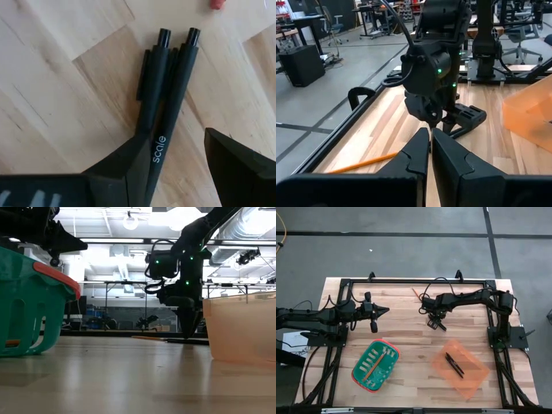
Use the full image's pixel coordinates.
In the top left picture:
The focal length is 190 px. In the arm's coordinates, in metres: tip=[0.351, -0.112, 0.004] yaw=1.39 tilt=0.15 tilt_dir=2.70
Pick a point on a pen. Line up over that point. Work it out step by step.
Pen: at (170, 115)
Spot straight below the gripper: (176, 127)
Gap right in the picture ~ -0.006 m
Gap up in the picture ~ 0.011 m
Picture right, in the arm's axes = (cos(yaw), sin(yaw)) = (cos(1.39), sin(1.39)) = (0.180, 0.984)
Picture up, in the arm's axes = (-sin(yaw), cos(yaw)) = (-0.984, 0.180)
Move = gap right * picture right + gap up * picture up = -0.006 * (0.180, 0.984) + 0.011 * (-0.984, 0.180) = (-0.012, -0.004) m
New position = tip + move = (0.351, -0.112) + (-0.012, -0.004) = (0.339, -0.116) m
Distance to move = sqrt((-0.012)**2 + (-0.004)**2) = 0.013 m
Already lined up (within 0.02 m)? 0.013 < 0.02, so yes
